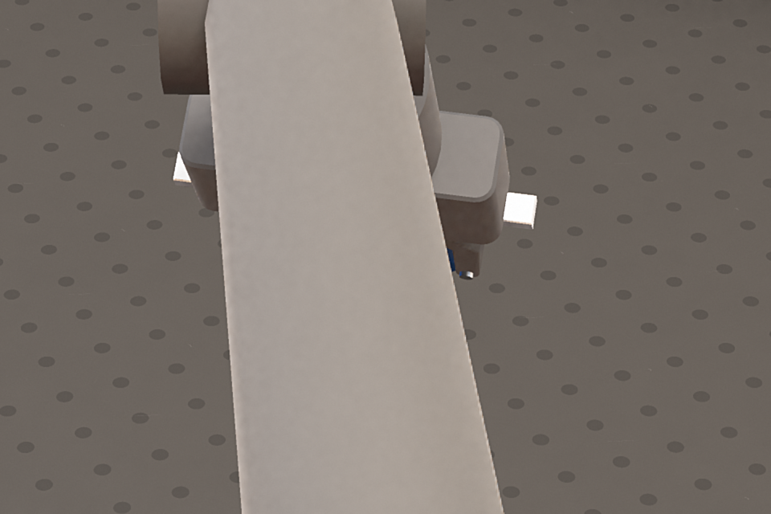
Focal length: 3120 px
Can you tell how far point 0,327 is from the camera?
Answer:
Estimated at 2.70 metres.
Between point 739,153 and point 393,77, which is at greater depth?
Answer:
It would be point 739,153.
I need to know if point 442,507 is closer than 0.9 metres to the camera.
Answer:
yes
Which object has the greater depth, point 181,512 or point 336,261?
Answer:
Looks like point 181,512.
How far does point 727,243 lie from the point of view of this shot?
Answer:
Its depth is about 2.81 metres.
